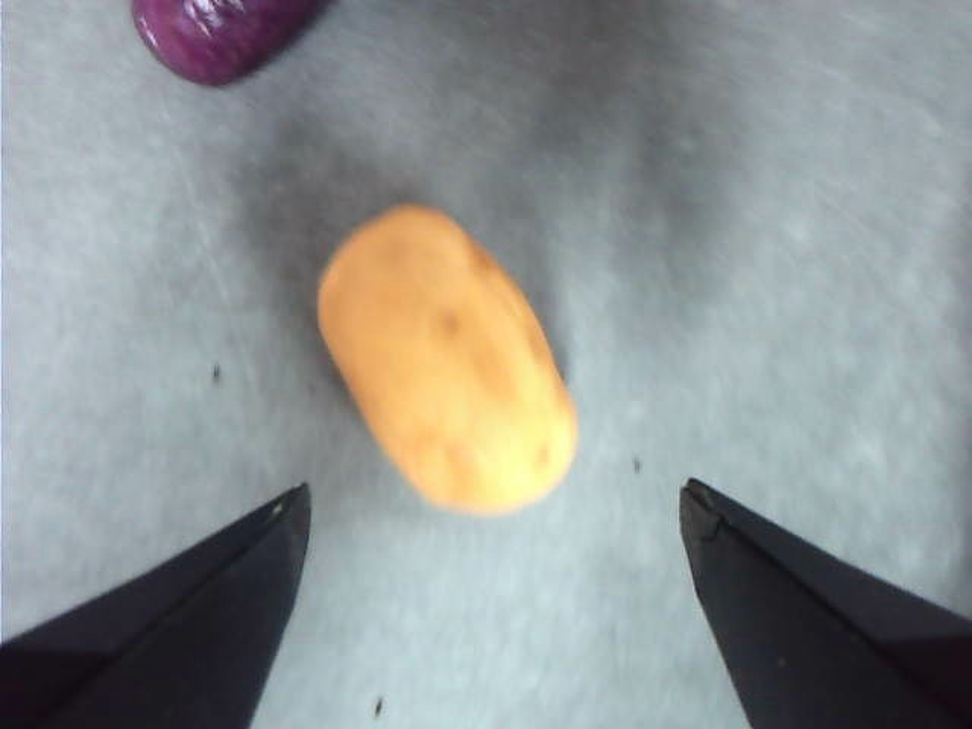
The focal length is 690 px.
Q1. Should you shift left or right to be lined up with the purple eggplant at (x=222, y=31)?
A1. The answer is left.

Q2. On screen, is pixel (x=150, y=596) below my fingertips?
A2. Yes.

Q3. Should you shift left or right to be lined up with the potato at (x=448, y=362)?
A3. The answer is left.

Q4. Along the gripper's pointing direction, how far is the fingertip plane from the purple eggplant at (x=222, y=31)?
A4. Roughly 9.3 cm ahead of the tips.

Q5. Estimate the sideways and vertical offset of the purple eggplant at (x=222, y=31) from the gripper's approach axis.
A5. Move 7.5 cm left and 9.1 cm up.

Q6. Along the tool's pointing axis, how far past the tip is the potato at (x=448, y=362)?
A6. 5.4 cm ahead.

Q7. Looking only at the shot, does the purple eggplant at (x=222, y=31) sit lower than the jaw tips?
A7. No.

